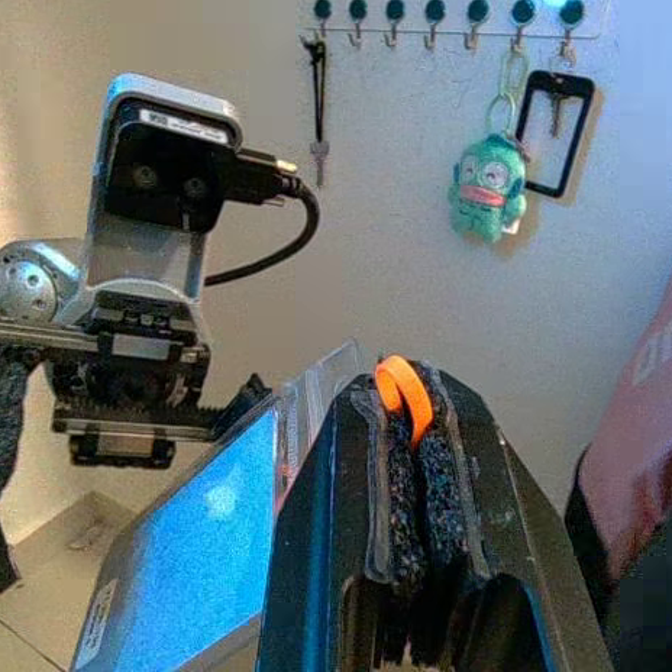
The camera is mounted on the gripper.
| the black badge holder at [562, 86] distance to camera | 0.50 m |
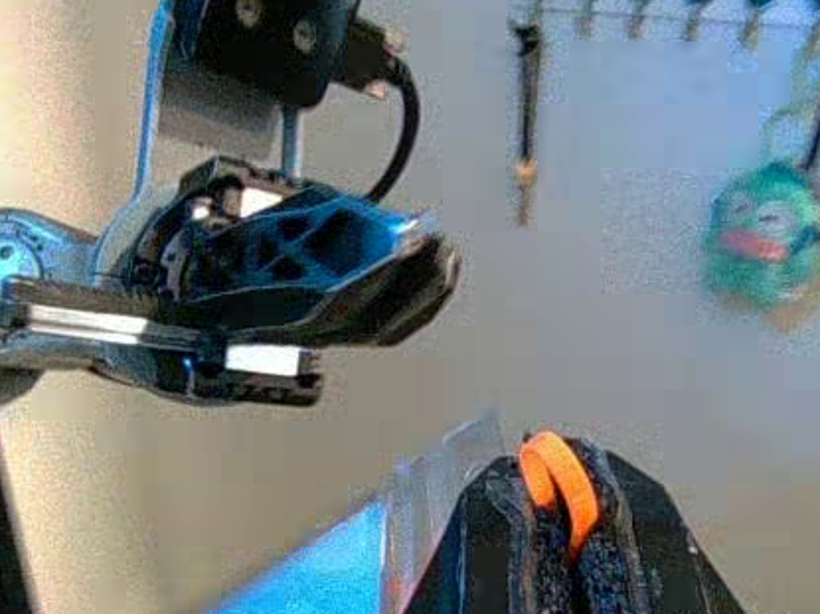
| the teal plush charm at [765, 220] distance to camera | 0.57 m |
